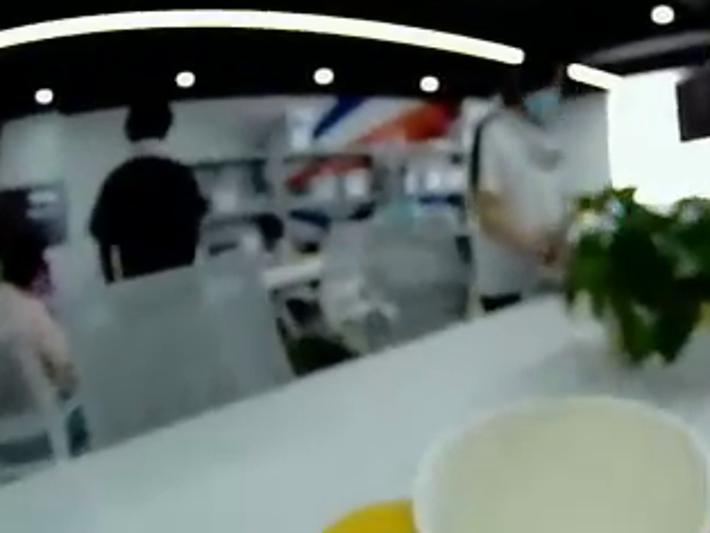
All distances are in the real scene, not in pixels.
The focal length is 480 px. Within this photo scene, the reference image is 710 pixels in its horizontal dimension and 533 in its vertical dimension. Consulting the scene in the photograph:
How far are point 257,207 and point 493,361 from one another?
14.772 ft

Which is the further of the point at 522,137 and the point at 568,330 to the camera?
the point at 522,137

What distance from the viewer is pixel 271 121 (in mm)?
5242

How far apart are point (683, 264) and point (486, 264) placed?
0.97 m

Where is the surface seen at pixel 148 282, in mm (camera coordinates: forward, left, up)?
(894, 418, -23)

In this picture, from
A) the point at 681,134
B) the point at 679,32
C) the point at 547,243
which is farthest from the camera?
the point at 679,32

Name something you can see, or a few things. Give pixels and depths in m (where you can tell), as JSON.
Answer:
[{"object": "potted green plant", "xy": [686, 275], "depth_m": 0.490}, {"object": "white table", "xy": [141, 529]}]

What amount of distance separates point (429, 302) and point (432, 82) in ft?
14.70

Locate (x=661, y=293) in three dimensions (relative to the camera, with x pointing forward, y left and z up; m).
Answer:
(0.536, -0.394, -0.034)

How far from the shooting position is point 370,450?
0.61 meters

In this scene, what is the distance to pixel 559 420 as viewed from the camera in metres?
0.10

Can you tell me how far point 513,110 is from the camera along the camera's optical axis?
4.532 feet

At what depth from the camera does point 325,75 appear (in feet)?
17.50

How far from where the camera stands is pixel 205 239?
15.752 ft

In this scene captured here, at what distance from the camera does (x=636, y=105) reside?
5124 mm

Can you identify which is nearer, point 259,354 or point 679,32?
point 259,354

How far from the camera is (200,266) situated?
0.95 metres

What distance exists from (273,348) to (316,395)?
0.18 metres
